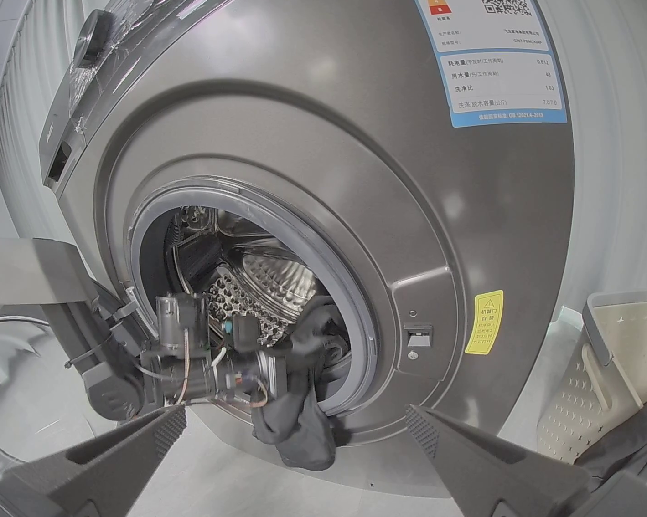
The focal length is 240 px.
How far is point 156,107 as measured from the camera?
0.470 ft

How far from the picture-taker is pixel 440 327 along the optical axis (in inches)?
6.44

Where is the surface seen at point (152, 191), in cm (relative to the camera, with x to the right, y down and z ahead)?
(-16.0, -6.9, 18.9)

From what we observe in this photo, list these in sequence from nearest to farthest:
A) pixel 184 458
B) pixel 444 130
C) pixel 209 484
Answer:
pixel 444 130 → pixel 209 484 → pixel 184 458

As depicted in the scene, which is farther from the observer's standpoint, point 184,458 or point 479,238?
point 184,458

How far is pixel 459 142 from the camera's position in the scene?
0.358 feet

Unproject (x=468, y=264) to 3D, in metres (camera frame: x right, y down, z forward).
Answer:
(0.089, 0.002, 0.135)

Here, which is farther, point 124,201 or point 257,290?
point 257,290

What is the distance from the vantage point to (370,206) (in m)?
0.145

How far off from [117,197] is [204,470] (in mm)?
700

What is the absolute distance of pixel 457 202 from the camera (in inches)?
4.83

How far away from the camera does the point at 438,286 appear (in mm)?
151

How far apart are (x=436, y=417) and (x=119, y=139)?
1.006ft

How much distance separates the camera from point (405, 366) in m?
0.192

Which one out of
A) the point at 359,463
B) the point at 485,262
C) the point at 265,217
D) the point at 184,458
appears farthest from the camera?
the point at 184,458

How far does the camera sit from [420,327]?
6.72 inches

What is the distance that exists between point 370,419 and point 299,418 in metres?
0.091

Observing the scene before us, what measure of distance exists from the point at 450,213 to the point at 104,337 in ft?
1.027

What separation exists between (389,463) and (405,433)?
112 millimetres

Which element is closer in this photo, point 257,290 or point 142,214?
point 142,214

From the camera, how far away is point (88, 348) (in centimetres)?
15.2

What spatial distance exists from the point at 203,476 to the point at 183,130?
76.6cm

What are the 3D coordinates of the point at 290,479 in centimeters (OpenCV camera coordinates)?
(-6.1, 52.2, 41.0)
